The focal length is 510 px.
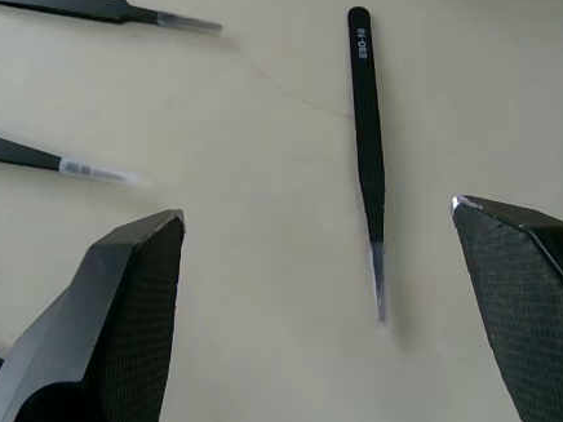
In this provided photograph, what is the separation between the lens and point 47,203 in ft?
0.462

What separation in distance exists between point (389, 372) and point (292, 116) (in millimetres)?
78

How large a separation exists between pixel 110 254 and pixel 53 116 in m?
0.093

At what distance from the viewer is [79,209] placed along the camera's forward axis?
0.141 metres

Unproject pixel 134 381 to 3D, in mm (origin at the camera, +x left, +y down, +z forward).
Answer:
(20, 23, 71)

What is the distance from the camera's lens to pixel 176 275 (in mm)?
102

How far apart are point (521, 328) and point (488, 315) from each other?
1.3 centimetres

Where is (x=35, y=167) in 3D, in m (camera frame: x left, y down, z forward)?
(0.071, -0.013, 0.144)

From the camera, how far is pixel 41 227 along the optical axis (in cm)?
13.9

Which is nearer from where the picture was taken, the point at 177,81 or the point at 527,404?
the point at 527,404

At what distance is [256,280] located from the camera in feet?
0.455

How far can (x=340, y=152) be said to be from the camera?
15.3 centimetres

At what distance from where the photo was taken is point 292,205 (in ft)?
0.481

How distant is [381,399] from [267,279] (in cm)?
4.1

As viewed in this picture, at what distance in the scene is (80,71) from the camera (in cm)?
15.5

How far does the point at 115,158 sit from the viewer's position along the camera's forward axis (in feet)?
0.481

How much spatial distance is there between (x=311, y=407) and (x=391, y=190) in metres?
0.064

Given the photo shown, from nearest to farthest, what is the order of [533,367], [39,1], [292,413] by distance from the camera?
1. [533,367]
2. [292,413]
3. [39,1]

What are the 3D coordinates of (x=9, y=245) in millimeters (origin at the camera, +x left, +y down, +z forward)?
(74, 9, 137)

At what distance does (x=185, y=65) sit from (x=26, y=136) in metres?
0.053

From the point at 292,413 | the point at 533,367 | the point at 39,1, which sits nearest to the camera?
the point at 533,367

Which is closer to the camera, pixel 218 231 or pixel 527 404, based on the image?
pixel 527 404
